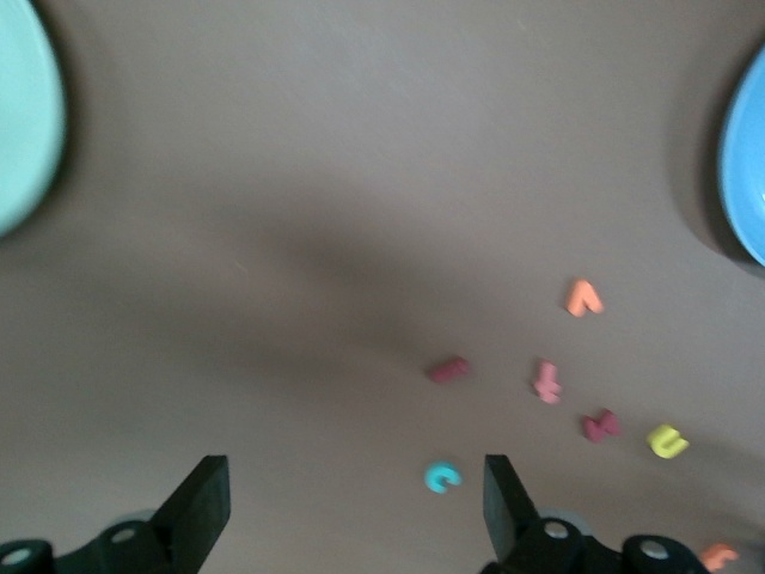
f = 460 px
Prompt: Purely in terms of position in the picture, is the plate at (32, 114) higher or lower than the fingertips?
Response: Higher

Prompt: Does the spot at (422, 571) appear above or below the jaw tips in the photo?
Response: Below

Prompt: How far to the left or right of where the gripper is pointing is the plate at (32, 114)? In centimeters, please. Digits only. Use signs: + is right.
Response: -20

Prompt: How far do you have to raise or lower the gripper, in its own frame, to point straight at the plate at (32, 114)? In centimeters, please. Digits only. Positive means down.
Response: -16

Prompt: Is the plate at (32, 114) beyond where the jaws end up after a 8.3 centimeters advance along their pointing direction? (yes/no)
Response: Yes

